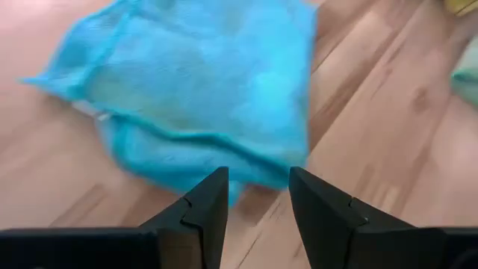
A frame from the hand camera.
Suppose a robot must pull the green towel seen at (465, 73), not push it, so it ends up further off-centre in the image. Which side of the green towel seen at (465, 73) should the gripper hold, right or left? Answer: right
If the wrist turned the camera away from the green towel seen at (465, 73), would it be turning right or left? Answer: left
